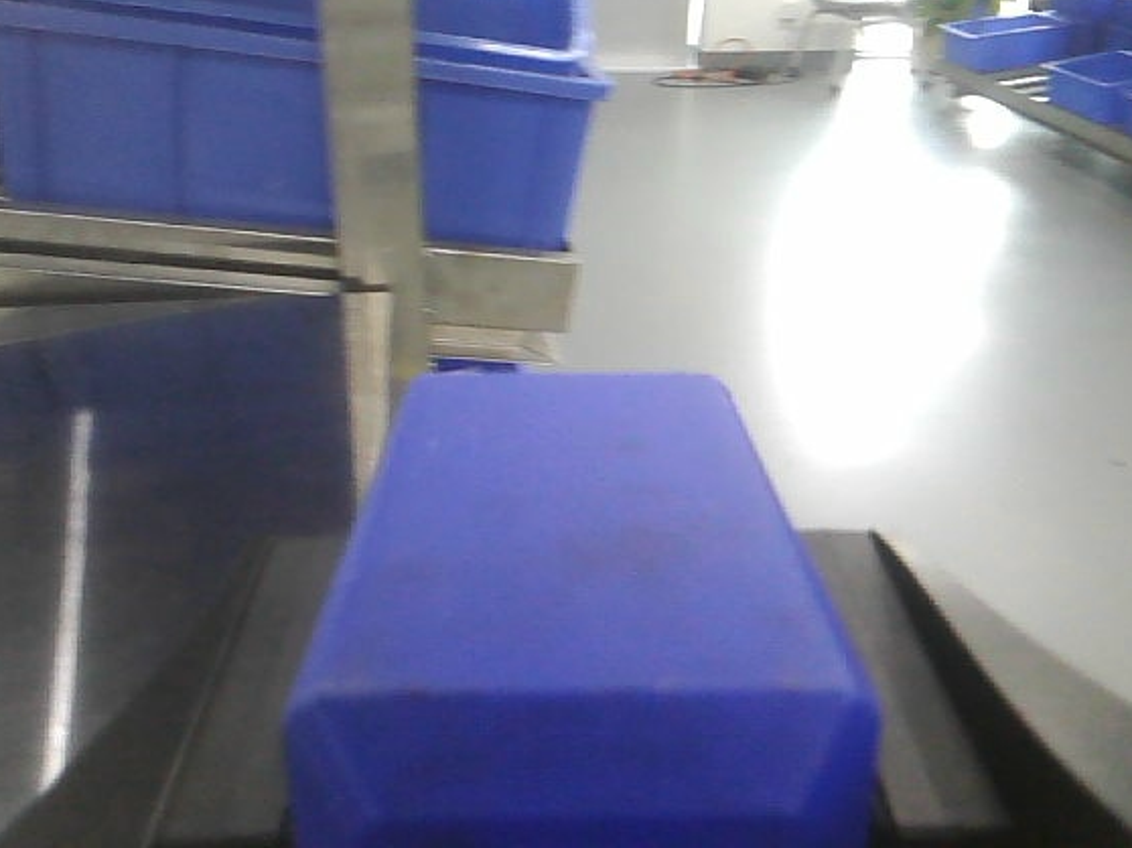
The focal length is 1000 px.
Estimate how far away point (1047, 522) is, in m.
1.658
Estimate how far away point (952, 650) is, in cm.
8.8
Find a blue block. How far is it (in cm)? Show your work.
Pixel: (579, 646)
Opposite edges: (323, 611), (834, 611)
Size in the image = 834 - 323 = 511 px
Physical size ≈ 4.0 cm
Depth = focal length * physical size / size in the image = 1000 * 4.0 / 511 = 7.8 cm
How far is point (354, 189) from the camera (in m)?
0.727
